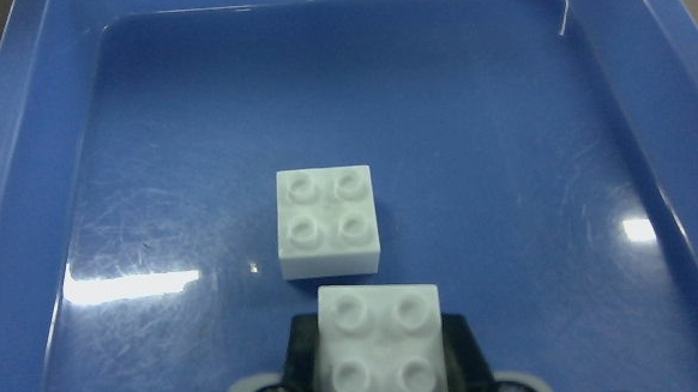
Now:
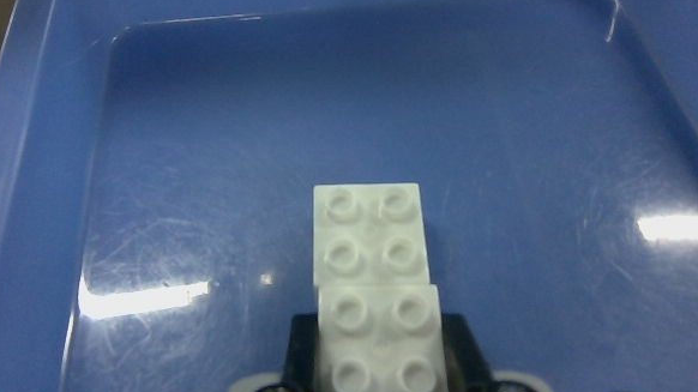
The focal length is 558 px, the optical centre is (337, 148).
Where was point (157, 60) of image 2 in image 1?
[144, 48]
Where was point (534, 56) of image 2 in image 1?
[487, 50]
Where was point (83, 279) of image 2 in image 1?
[72, 240]
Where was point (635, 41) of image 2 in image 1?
[581, 37]
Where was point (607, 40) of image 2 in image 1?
[560, 34]
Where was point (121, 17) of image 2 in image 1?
[112, 8]
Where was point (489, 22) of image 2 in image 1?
[449, 18]
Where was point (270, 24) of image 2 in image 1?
[248, 16]
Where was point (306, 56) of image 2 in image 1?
[280, 47]
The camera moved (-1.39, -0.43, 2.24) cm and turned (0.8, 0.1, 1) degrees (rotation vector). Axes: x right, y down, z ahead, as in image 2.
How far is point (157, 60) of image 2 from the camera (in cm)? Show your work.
Same point in image 1: (144, 48)
Lens distortion: small
Corrected for the turn = (144, 48) rotated by (-0.8, -0.1, -1) degrees = (142, 59)
Shift in x = 142 − 157 = -15 px
Pixels from centre = 142 − 337 = -195 px
Depth = (focal length × move right − pixels from centre × move ahead) / shift = (558 × (-1.39) − (-195) × 2.24) / (-15) = (-775.62 − (-436.8)) / (-15) = -338.82 / (-15) = 22.6 cm
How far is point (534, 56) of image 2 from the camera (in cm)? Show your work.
Same point in image 1: (487, 50)
Lens distortion: small
Corrected for the turn = (487, 50) rotated by (-0.8, -0.1, -1) degrees = (484, 55)
Shift in x = 484 − 534 = -50 px
Pixels from centre = 484 − 337 = 147 px
Depth = (focal length × move right − pixels from centre × move ahead) / shift = (558 × (-1.39) − 147 × 2.24) / (-50) = (-775.62 − 329.28) / (-50) = -1104.9 / (-50) = 22.1 cm
